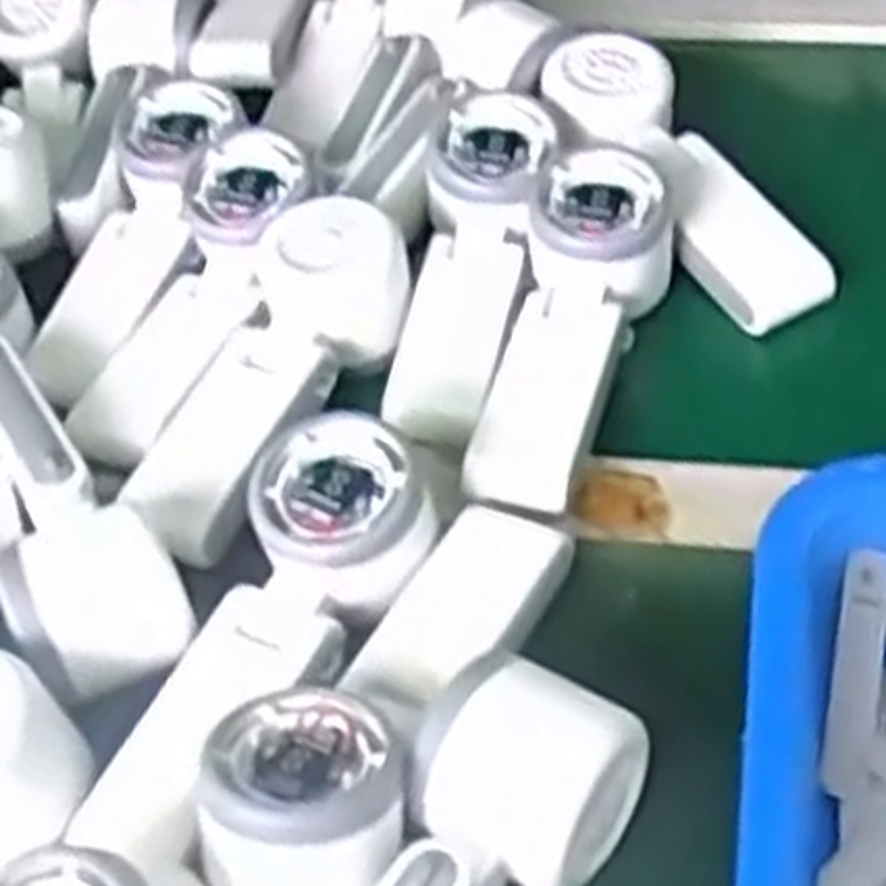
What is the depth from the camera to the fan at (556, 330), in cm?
60.1
